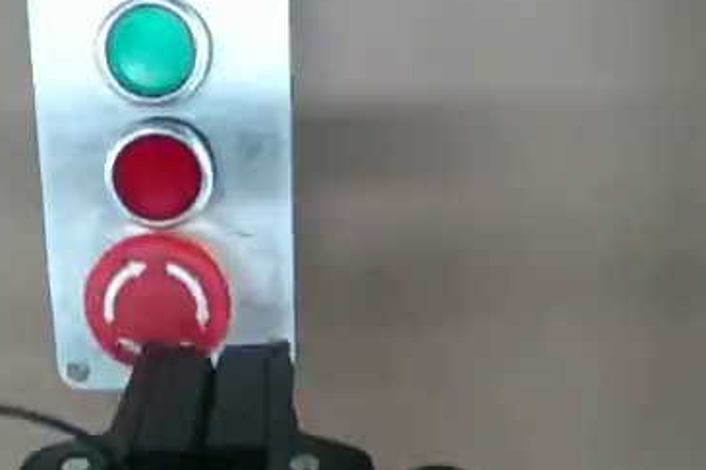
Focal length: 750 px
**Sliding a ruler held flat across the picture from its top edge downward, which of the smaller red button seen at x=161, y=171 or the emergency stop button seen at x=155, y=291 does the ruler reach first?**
the smaller red button

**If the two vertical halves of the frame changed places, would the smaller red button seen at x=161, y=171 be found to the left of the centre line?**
no

